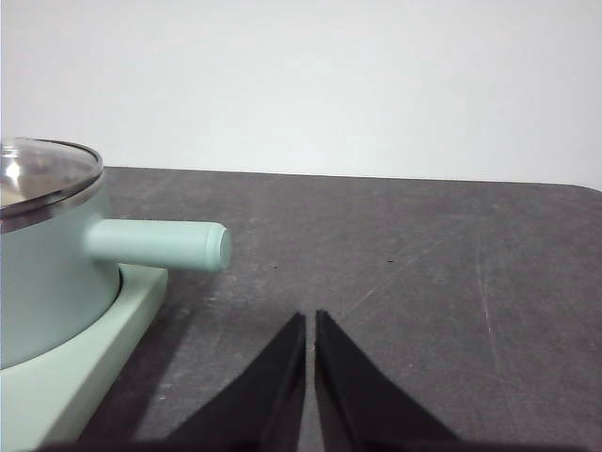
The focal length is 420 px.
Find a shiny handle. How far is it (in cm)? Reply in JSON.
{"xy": [193, 245], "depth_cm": 24.8}
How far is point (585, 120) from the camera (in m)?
0.68
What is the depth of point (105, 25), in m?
0.65
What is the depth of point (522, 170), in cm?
71.8
